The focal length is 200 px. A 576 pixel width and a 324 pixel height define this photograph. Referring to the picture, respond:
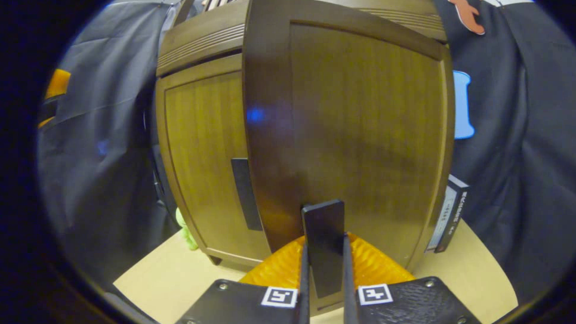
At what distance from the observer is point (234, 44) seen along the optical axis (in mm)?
167

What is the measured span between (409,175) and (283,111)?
13.7cm

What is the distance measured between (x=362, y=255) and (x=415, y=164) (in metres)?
0.11

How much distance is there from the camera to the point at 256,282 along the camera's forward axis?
0.08 meters

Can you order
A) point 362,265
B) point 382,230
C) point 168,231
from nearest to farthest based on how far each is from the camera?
point 362,265
point 382,230
point 168,231

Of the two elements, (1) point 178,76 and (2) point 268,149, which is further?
(1) point 178,76

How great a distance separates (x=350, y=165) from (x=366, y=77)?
79 millimetres

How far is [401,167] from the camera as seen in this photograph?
0.15 m

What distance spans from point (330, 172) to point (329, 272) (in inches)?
3.71

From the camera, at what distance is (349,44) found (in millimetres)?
112

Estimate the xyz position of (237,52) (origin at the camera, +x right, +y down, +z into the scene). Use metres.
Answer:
(-0.061, -0.132, 0.173)

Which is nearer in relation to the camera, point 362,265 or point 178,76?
point 362,265

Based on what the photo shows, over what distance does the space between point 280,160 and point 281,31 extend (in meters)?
0.10

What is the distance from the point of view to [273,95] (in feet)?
0.36

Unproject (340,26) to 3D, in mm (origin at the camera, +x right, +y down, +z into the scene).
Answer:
(32, -113, 104)

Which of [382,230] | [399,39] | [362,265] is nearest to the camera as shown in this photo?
[362,265]

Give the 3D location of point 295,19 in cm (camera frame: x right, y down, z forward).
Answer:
(-0.1, -10.9, 9.7)

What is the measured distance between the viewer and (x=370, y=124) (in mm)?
135

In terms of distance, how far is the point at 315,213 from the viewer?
118 millimetres

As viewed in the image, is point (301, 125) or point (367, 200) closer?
point (301, 125)

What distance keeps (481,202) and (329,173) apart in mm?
992

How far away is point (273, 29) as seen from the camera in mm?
95

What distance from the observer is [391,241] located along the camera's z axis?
182mm
